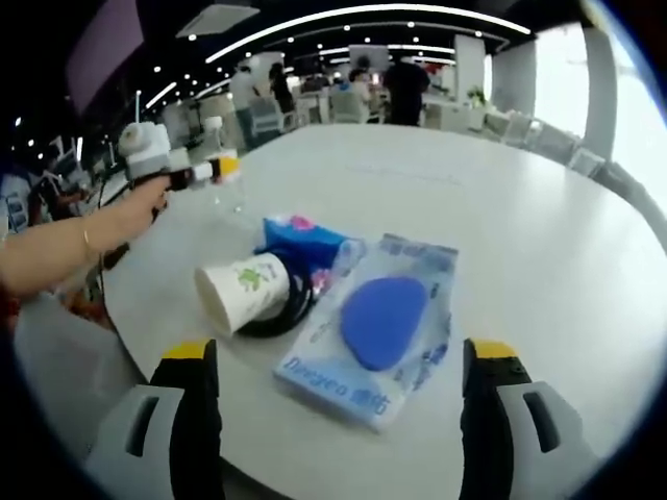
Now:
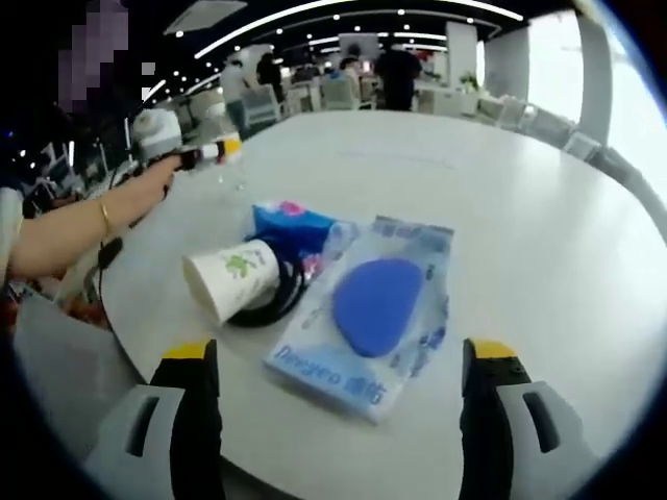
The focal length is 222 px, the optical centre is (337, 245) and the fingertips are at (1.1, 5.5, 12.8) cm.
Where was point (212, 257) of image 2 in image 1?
[225, 269]
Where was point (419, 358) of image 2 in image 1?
[421, 373]
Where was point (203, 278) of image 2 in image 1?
[217, 290]
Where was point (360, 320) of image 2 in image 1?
[366, 335]
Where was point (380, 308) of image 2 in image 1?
[386, 325]
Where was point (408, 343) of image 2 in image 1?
[411, 358]
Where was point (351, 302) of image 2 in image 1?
[359, 318]
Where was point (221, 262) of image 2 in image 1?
[234, 275]
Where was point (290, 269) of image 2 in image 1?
[299, 283]
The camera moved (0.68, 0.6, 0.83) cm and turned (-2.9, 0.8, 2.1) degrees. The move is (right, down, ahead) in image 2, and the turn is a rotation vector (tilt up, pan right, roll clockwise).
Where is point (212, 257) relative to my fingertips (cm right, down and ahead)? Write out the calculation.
Same point in image 1: (225, 269)
Lens distortion: too large to triangulate
Depth ≈ 17.0 cm
Right of the camera ≈ -10.9 cm
Down from the camera ≈ 1.1 cm
Offset = (right, down, depth) - fingertips = (-10.9, 1.1, 17.0) - (1.1, 5.5, 12.8) = (-12.0, -4.4, 4.2) cm
Between the fingers? no
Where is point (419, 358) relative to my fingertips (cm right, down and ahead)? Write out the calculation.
Same point in image 1: (421, 373)
Lens distortion: too large to triangulate
Depth ≈ 14.9 cm
Right of the camera ≈ 6.4 cm
Down from the camera ≈ 8.9 cm
Offset = (right, down, depth) - fingertips = (6.4, 8.9, 14.9) - (1.1, 5.5, 12.8) = (5.3, 3.4, 2.1) cm
Between the fingers? no
